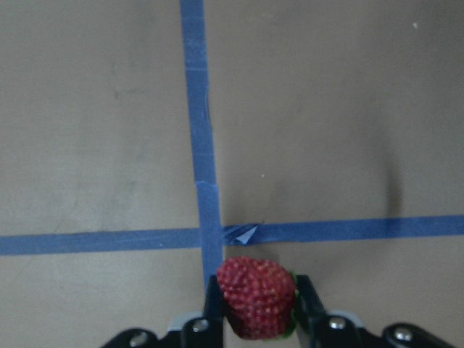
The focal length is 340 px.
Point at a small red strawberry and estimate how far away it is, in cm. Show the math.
Pixel: (258, 288)
Edge pixels: (224, 297), (294, 297)
Span in the image = 294 - 224 = 70 px
Real span ≈ 3.0 cm
Distance from the camera = focal length * real span / span in the image = 340 * 3.0 / 70 = 14.6 cm
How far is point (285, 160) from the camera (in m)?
0.156
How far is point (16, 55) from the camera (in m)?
0.150
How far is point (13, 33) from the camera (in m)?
0.148
